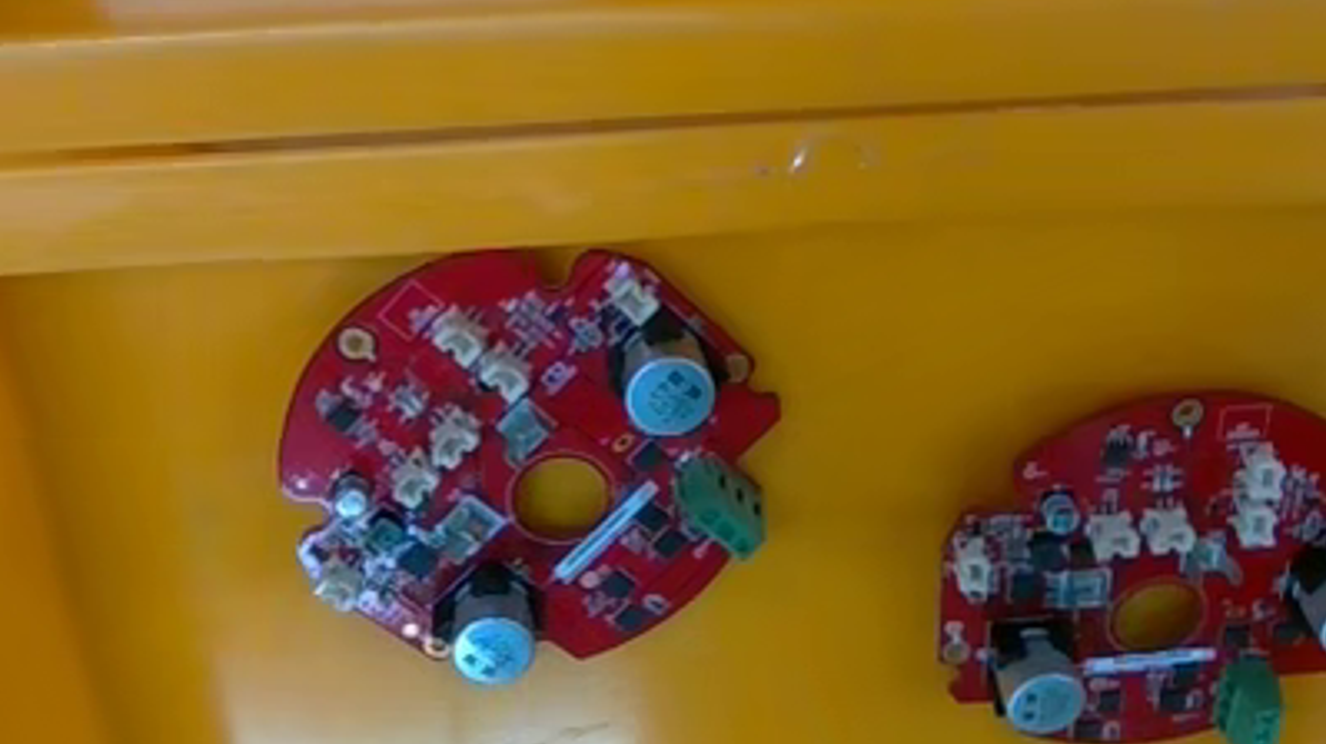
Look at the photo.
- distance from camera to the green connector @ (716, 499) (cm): 24.7
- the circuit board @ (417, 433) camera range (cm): 24.6
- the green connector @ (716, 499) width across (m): 0.019
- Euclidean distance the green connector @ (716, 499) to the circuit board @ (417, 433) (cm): 5.8
